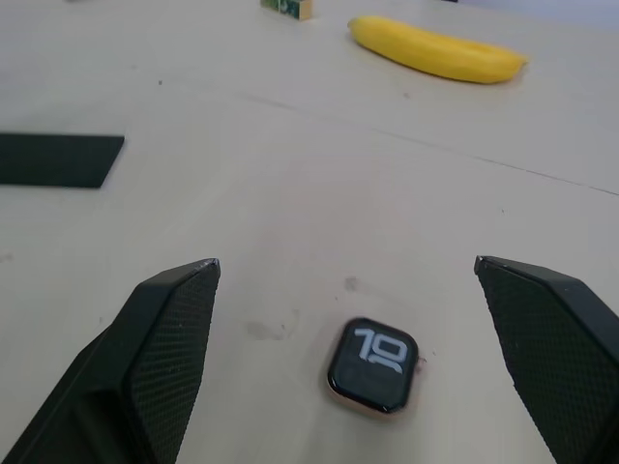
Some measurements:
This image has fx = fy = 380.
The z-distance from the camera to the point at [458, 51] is 35.5 cm.
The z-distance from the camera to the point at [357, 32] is 40.8 cm.
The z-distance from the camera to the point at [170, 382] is 6.9 cm.
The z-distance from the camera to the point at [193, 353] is 8.1 cm.
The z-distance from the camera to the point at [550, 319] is 7.1 cm.
